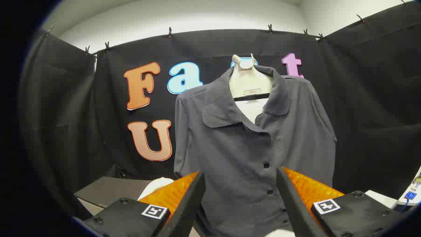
(1) Estimate the camera's range to the grey shirt at (253, 156). Measure in centimetres.
Solution: 34.5
(2) Distance between the grey shirt at (253, 156) and the point at (258, 135) please
Measure in centimetres.
Solution: 6.0
(3) I want to know how far the point at (310, 50) is from the camera. Measure in centimetres.
Solution: 96.7
(4) Compute the depth of the white mannequin torso at (249, 80) in camera coordinates. Measure in centimetres.
Solution: 38.0
(5) What's the z-distance of the point at (357, 143) from the camera? Measure in centimetres.
Solution: 73.7
(6) Given the point at (263, 31) and the point at (265, 67), return the one farther from the camera.
Solution: point at (263, 31)
